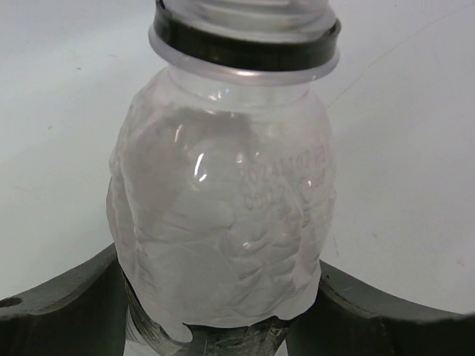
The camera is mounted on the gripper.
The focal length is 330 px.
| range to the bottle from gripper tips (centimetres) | 7 |
